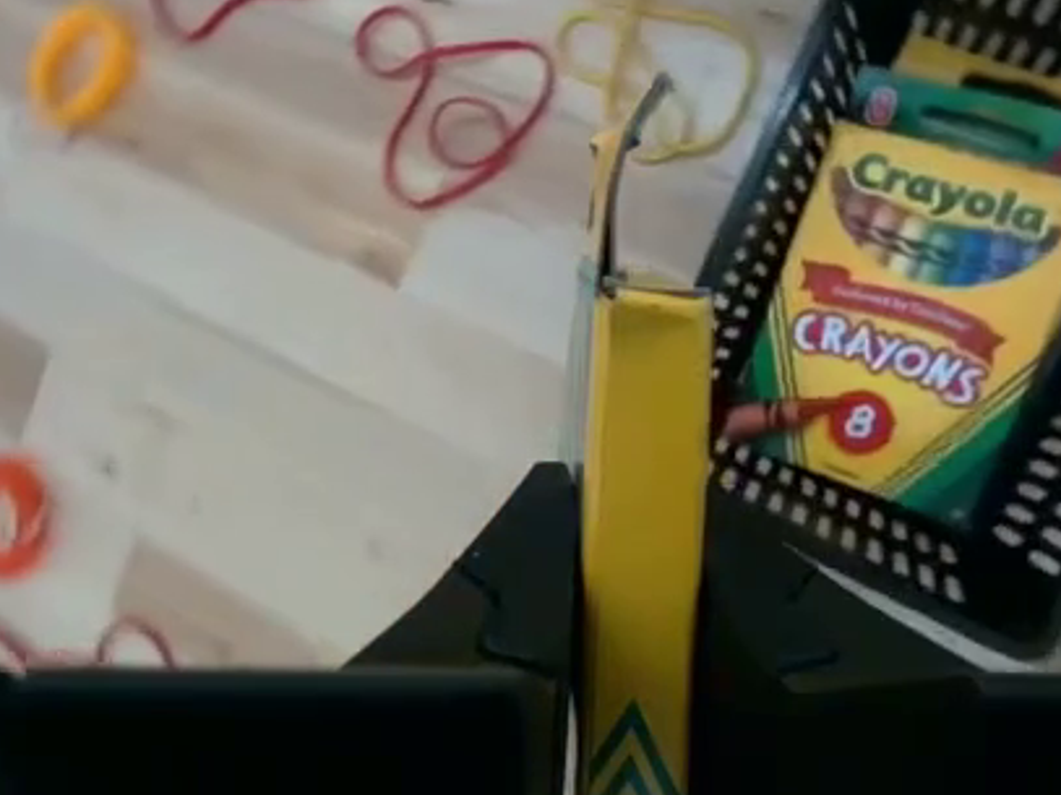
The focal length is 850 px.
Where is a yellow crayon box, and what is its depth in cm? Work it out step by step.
Location: (947, 243)
Opposite edges: (855, 483), (977, 156)
Size in the image = √((977 - 855)² + (483 - 156)²) = 349 px
True size ≈ 9.5 cm
Depth = focal length × true size / size in the image = 850 × 9.5 / 349 = 23.1 cm
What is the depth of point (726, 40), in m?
0.273
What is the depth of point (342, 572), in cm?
31.8
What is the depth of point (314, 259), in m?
0.323
